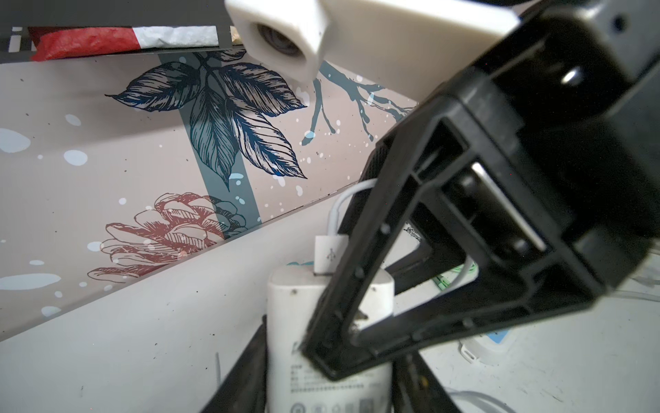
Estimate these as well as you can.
The camera's distance to the point at x=439, y=42 comes out to seven centimetres.
The real-world distance between the point at x=263, y=91 and the white plug located at x=329, y=253 is approximately forty-six centimetres.
The white plug located at x=329, y=253 has a depth from the camera of nine centimetres.
The distance from the camera to the point at x=263, y=91 is forty-seven centimetres.
Along the camera's viewing axis, the point at x=524, y=318 is six centimetres out.
Straight-line distance, the point at x=399, y=384 to the point at x=355, y=120: sixty-two centimetres.
The point at x=212, y=255 lies at roughly forty-five centimetres from the camera.
